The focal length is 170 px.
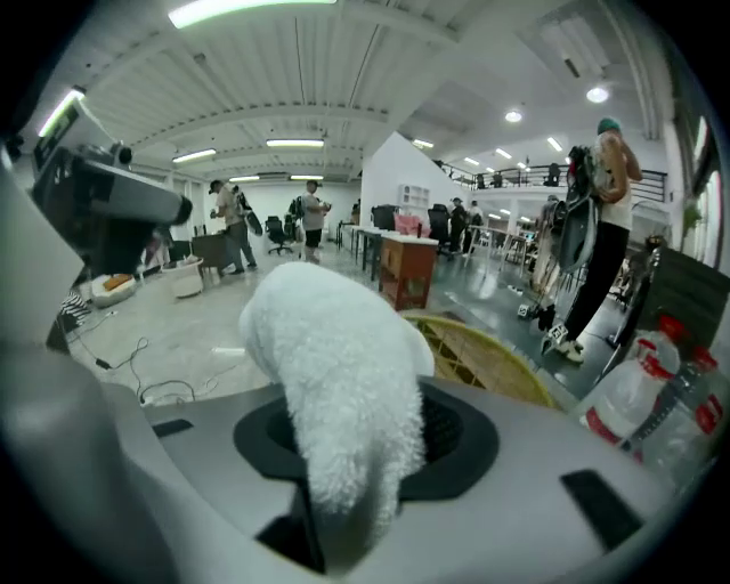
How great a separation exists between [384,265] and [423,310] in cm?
68.4

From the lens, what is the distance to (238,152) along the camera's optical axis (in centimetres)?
311.4

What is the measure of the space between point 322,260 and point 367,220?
1553 mm

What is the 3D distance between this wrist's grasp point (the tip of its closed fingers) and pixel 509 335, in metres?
1.377

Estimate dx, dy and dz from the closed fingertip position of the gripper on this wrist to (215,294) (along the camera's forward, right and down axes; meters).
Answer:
(1.838, -2.054, 0.042)

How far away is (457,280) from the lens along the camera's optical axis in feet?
7.207

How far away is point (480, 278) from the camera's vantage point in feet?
7.468

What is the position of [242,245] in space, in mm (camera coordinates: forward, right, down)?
(2748, -2241, -785)

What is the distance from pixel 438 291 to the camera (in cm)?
185.0

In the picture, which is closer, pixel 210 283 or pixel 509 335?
pixel 509 335

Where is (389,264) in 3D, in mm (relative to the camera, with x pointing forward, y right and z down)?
(1865, 292, -266)

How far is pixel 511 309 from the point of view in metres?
1.336

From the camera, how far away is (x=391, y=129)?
231.4 centimetres

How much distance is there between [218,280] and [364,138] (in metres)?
4.166

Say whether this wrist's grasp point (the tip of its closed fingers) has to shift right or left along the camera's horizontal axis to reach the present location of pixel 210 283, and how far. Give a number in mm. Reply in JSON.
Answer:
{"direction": "left", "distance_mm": 2530}

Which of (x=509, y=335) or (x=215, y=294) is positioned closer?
(x=509, y=335)

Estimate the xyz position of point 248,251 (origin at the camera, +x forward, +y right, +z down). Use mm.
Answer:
(2875, -2196, -699)

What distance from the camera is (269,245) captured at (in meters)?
4.485

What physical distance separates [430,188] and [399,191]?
121.2cm

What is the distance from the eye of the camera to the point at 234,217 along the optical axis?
242.0cm

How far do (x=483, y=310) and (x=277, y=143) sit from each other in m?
4.369

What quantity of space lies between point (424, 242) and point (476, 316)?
82.7 centimetres

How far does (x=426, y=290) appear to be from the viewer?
176.1 centimetres
